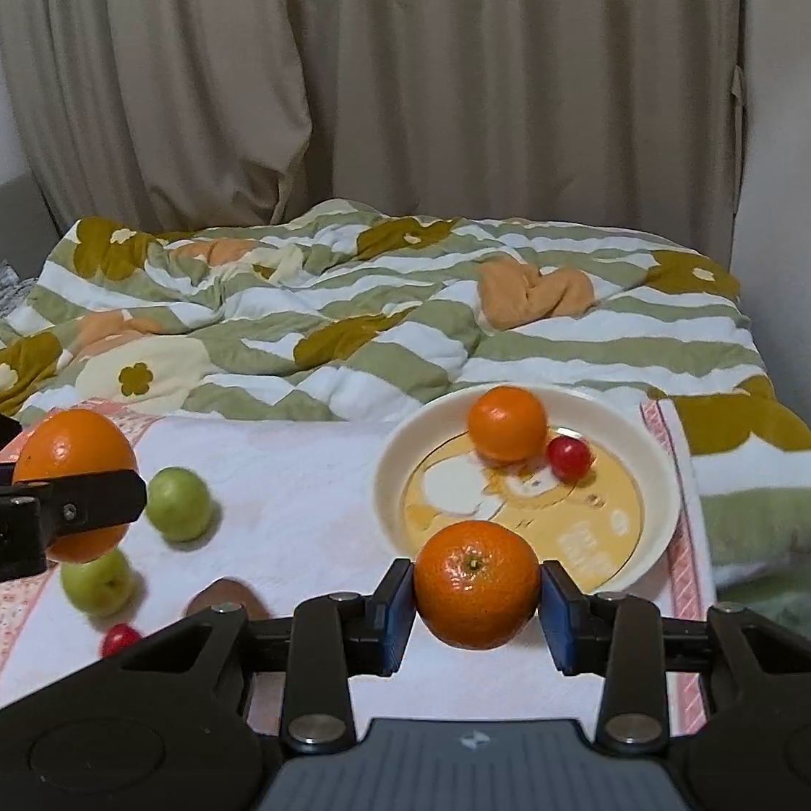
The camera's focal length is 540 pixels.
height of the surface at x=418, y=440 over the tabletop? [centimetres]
1.9
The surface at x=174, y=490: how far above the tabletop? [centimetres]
4.1
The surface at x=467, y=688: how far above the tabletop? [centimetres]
0.0
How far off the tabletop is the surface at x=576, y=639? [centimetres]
18.1
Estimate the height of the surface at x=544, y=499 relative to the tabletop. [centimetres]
0.0
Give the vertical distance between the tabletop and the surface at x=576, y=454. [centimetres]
2.6
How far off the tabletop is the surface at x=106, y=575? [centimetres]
3.6
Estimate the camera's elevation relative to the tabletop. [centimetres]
27.7
